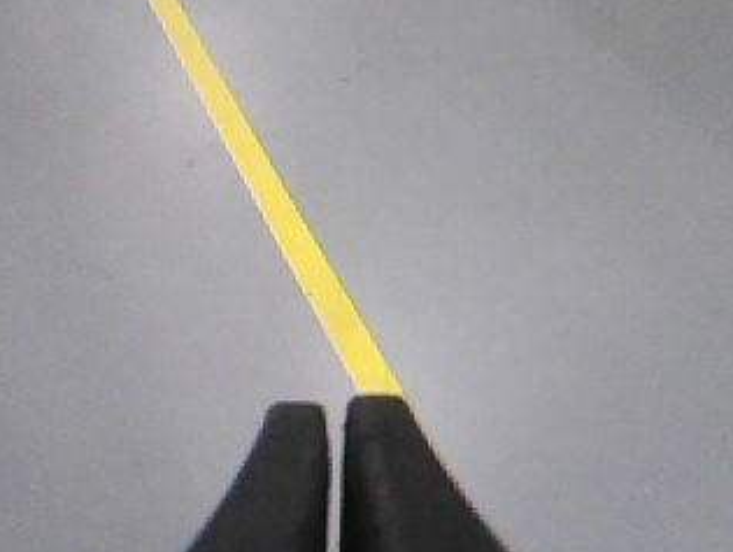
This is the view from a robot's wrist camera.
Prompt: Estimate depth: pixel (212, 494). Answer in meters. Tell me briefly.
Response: Roughly 1.33 metres.

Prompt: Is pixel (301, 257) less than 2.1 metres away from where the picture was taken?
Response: Yes

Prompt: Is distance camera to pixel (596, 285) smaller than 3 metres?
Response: Yes

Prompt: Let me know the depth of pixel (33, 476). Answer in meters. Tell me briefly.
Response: Looks like 1.34 metres.

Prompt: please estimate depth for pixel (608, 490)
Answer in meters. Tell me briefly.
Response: Somewhere near 1.26 metres.

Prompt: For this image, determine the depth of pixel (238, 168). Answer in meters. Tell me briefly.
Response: Close to 1.79 metres.

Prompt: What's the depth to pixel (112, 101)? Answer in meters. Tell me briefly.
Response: It's about 1.90 metres away.

